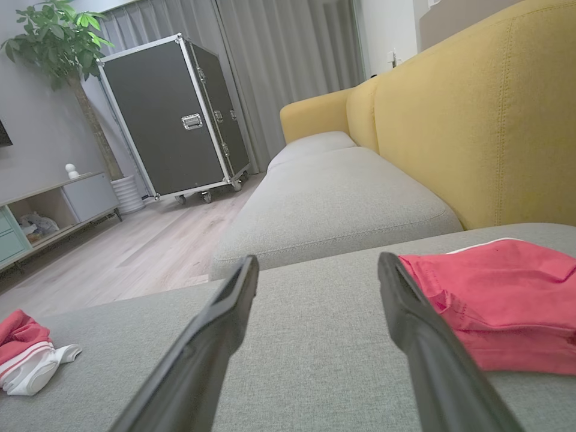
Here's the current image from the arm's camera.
**Question:** Depth-wise, how much farther is the spot at [359, 114] than the yellow backrest at [500, 108]?
(1) 132 cm (2) 62 cm
**Answer:** (1) 132 cm

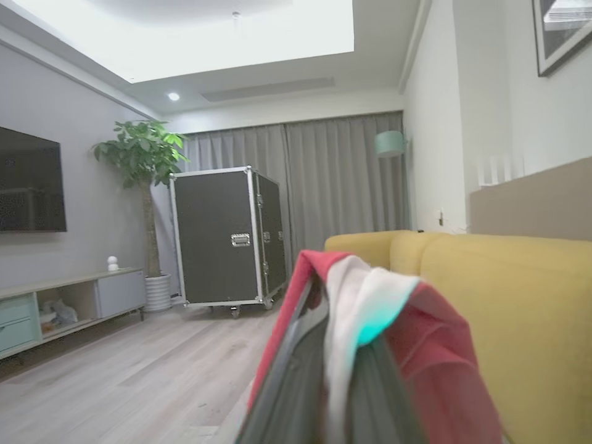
**Question:** Depth-wise, how much farther is the spot at [192, 166] than the spot at [126, 193]?
(1) 31 cm (2) 15 cm (3) 8 cm (4) 63 cm
**Answer:** (4) 63 cm

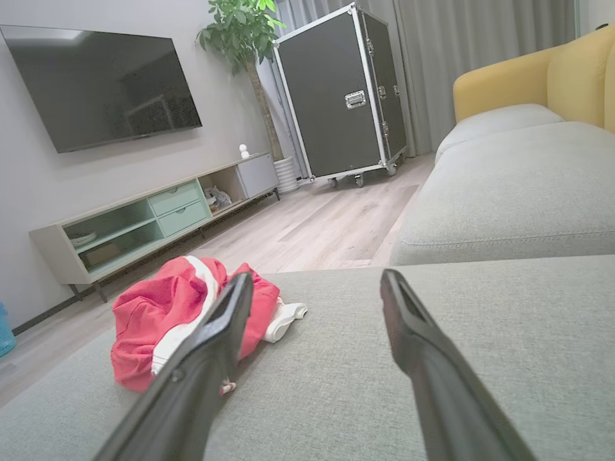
**Question:** Depth-wise, how much farther is the low cabinet at [159, 218] than the spot at [606, 288]?
(1) 184 cm (2) 129 cm (3) 262 cm
**Answer:** (1) 184 cm

